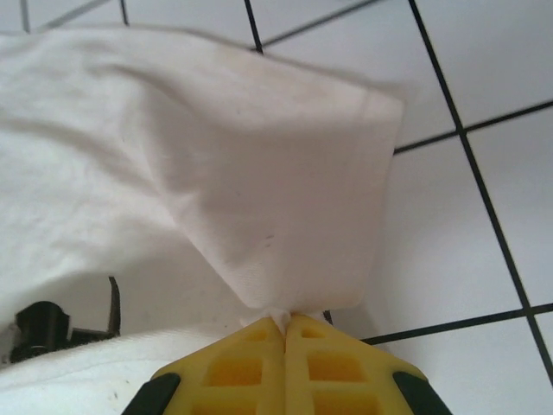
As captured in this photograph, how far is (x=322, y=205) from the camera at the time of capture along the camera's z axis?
0.662ft

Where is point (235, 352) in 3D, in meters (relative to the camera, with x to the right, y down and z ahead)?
(-0.009, 0.030, 0.072)

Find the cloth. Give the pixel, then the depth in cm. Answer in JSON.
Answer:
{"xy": [260, 172], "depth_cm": 21.6}

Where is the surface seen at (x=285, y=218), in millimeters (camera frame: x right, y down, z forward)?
(5, 4, 202)

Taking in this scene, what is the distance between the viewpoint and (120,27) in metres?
0.272

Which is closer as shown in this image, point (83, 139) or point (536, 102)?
point (536, 102)

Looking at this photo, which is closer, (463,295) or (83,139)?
(463,295)

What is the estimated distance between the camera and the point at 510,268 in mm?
175

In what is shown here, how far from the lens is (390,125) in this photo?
0.201 m

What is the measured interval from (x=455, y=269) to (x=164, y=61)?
24.1 cm

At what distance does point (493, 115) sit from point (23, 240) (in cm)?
33.3

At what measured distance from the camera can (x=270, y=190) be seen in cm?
21.1

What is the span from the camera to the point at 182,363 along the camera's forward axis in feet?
0.220

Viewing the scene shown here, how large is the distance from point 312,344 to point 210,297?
0.495 ft

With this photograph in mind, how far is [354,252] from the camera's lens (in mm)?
193

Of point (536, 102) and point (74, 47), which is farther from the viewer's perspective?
point (74, 47)

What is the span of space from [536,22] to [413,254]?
0.146 meters

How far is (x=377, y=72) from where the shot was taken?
0.209 metres
